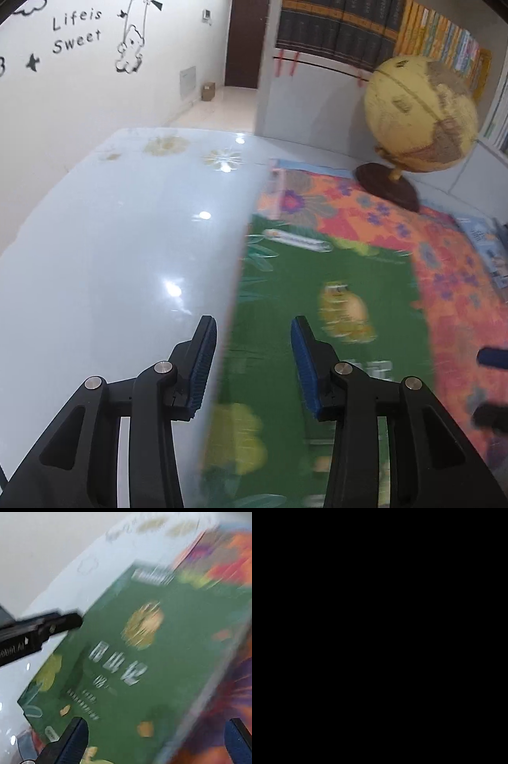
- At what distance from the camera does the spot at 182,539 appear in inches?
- 14.9 in
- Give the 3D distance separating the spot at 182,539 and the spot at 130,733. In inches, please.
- 14.2 in
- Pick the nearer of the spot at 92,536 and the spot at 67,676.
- The spot at 67,676
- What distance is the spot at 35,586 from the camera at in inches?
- 51.3 in
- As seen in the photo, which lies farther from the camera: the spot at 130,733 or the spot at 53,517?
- The spot at 53,517
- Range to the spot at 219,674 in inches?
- 5.5 in
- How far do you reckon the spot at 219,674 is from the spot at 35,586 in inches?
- 54.3 in
